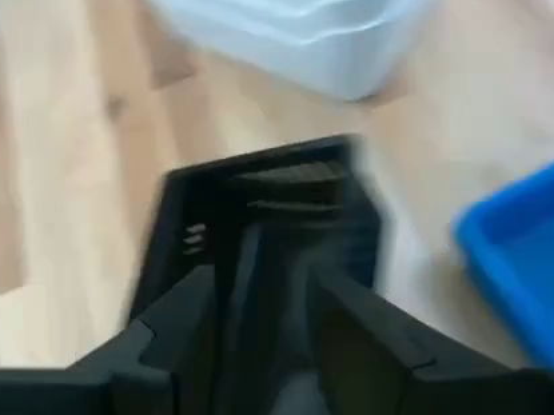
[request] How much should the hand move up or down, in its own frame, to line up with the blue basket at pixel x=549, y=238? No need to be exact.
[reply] Down: 42 millimetres.
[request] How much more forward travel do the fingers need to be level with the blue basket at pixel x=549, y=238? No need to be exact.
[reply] 118 millimetres.
